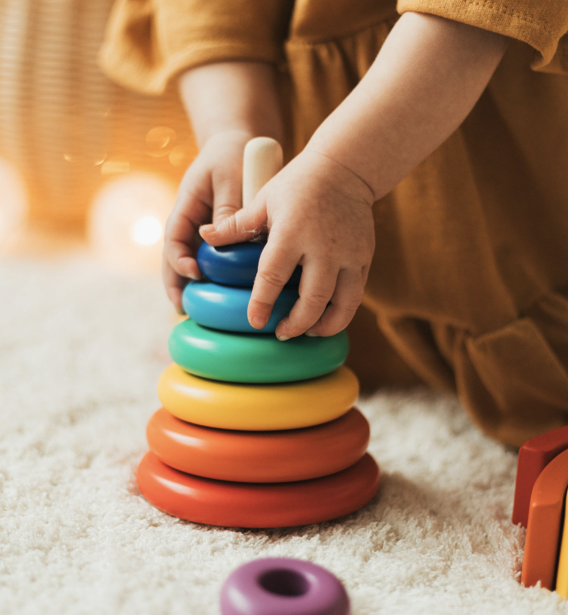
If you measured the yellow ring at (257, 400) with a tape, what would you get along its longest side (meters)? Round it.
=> I'd guess 0.09 m.
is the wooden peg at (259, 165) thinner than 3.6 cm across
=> Yes.
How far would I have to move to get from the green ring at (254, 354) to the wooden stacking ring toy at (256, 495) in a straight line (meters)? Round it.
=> Straight line: 0.07 m.
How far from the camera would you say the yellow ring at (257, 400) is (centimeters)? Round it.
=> Around 45 cm.
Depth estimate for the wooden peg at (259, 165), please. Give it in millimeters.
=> Its depth is about 475 mm.
